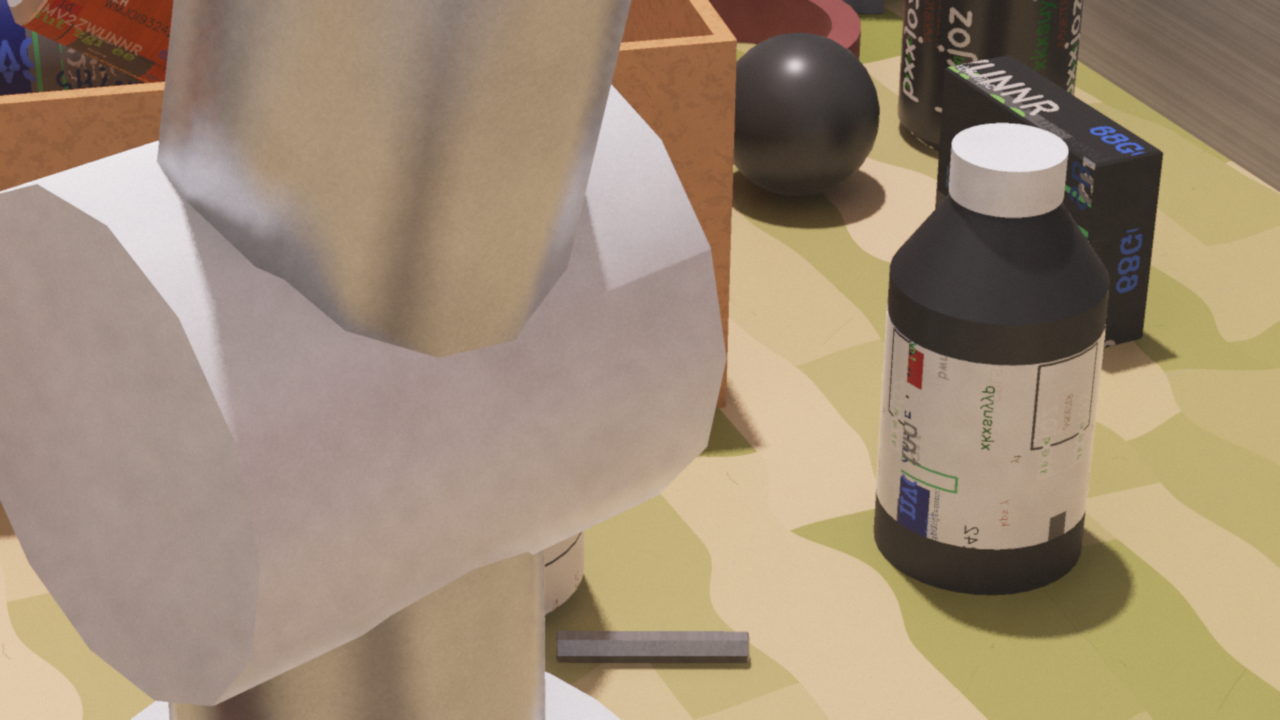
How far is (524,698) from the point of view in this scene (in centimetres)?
57.0

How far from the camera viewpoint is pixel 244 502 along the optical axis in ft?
1.567

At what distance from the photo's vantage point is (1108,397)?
83.8 centimetres

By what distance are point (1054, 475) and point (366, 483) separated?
285 millimetres

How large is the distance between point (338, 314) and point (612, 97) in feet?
0.283

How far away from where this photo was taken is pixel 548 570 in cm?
71.6

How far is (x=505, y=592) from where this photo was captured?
55.1 cm

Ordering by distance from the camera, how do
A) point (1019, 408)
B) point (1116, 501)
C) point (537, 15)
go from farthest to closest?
1. point (1116, 501)
2. point (1019, 408)
3. point (537, 15)

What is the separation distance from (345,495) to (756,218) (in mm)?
470

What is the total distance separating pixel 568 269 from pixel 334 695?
3.86 inches

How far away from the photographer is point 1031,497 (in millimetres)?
729

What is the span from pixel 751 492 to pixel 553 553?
0.092 m

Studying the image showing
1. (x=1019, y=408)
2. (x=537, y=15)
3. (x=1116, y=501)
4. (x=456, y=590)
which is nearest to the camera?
(x=537, y=15)

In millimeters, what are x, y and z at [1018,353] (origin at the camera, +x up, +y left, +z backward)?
(2, -98, -706)

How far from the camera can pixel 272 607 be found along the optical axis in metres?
0.490

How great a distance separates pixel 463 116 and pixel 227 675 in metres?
0.118

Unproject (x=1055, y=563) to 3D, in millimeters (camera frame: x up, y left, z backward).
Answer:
(-56, -114, -746)

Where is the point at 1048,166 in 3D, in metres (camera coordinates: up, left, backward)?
(0.050, -0.105, -0.699)

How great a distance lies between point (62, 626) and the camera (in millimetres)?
725

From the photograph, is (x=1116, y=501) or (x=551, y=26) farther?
(x=1116, y=501)

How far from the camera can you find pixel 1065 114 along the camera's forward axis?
86.2cm

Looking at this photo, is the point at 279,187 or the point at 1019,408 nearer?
the point at 279,187
